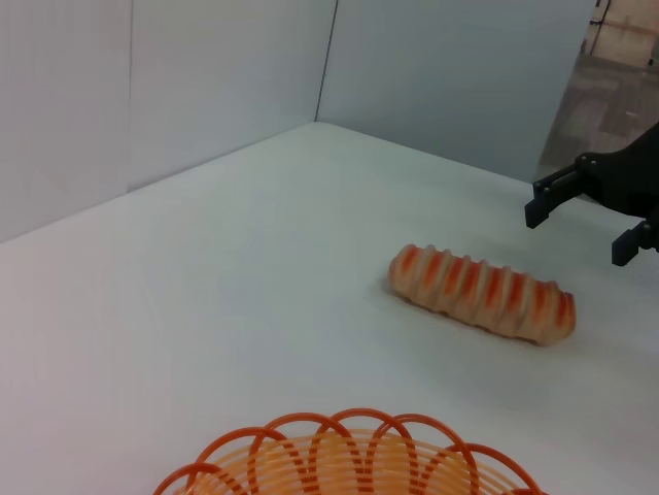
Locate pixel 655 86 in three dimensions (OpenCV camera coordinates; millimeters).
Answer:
(1115, -550, 2124)

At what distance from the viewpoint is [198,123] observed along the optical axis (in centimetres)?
62.6

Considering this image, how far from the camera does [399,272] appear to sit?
47.1 cm

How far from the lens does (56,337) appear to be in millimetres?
378

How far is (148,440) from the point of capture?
32.0 centimetres

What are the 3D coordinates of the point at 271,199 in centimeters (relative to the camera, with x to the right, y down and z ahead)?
(-5.0, -4.9, 61.2)

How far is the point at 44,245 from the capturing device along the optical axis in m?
0.466

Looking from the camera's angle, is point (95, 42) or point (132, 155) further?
point (132, 155)

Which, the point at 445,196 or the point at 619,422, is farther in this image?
the point at 445,196

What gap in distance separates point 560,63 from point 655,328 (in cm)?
40.1

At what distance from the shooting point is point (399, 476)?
304mm

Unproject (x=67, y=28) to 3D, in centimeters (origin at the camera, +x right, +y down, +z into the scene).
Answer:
(-17.9, -15.6, 44.5)

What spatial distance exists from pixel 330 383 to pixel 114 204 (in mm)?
273

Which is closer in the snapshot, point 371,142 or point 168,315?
point 168,315

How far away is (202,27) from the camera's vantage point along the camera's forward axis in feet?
1.907

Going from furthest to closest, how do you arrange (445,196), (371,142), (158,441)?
(371,142) > (445,196) > (158,441)

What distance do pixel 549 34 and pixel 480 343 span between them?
489 mm

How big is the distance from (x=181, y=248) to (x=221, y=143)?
0.214 meters

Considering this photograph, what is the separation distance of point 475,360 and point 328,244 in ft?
0.565

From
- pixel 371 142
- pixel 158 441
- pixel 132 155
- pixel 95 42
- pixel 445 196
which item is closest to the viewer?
pixel 158 441

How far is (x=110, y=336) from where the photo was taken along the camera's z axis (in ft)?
1.271

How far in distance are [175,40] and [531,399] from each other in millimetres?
412

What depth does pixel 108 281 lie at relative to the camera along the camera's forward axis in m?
0.441
